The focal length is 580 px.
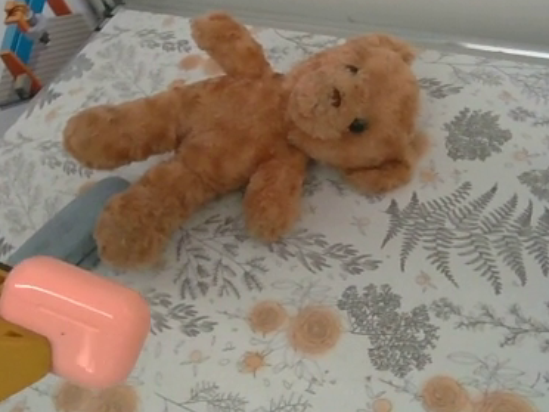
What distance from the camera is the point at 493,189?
19.04 inches

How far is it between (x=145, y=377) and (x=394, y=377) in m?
0.198

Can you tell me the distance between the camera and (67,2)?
2.764 feet

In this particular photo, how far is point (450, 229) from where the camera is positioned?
1.554 ft

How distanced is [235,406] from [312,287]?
111mm

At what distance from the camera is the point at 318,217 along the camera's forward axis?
517mm

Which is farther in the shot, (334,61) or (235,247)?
(235,247)

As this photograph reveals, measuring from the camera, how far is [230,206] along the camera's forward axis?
0.551 meters

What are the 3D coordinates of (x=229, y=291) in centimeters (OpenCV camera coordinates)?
(-3.8, 7.3, 49.7)

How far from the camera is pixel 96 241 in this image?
0.501 meters

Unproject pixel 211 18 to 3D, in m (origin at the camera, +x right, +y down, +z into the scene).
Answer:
(-0.056, -0.167, 0.514)

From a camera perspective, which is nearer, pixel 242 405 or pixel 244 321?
pixel 242 405

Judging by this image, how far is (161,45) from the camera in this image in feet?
2.440

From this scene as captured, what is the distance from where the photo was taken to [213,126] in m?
0.515

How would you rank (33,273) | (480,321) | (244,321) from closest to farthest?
(33,273) → (480,321) → (244,321)

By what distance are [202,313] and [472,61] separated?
1.174 feet

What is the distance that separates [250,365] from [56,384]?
170 mm

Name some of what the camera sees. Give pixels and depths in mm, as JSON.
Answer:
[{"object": "case", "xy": [76, 319], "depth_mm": 221}]
